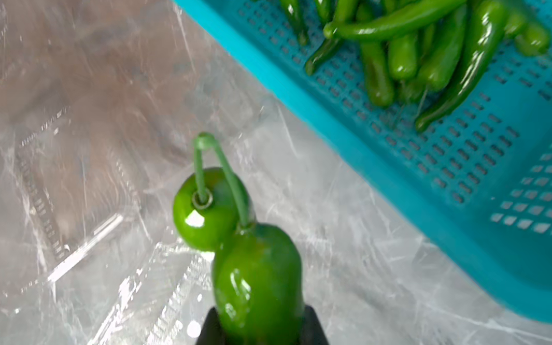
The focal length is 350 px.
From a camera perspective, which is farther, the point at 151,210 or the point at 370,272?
the point at 151,210

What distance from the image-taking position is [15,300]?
333mm

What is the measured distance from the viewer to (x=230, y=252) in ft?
0.27

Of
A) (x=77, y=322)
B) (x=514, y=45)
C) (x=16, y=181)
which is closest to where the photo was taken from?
(x=514, y=45)

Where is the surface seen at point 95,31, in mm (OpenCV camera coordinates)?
(-200, -146, 364)

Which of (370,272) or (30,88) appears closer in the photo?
(370,272)

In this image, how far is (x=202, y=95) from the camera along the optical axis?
0.33 m

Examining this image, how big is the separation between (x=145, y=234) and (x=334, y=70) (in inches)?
8.53

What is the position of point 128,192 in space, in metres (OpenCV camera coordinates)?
(-0.139, 0.016, 0.327)

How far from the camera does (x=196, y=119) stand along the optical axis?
0.33 metres

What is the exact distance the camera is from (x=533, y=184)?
0.24m

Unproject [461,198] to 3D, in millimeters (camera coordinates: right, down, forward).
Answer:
(137, 16, 269)

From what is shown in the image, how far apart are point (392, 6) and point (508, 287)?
196mm

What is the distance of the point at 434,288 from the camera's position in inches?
10.61

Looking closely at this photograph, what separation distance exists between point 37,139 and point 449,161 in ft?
1.29

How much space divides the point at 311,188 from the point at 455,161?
11.2 centimetres

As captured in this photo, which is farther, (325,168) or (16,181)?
(16,181)

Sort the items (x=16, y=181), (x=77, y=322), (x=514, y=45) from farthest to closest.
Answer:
(x=16, y=181), (x=77, y=322), (x=514, y=45)

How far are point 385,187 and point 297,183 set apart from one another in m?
0.12

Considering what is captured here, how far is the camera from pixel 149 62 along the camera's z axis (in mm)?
344

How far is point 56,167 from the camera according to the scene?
347 mm

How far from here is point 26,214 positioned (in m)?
0.35

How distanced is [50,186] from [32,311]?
0.350ft
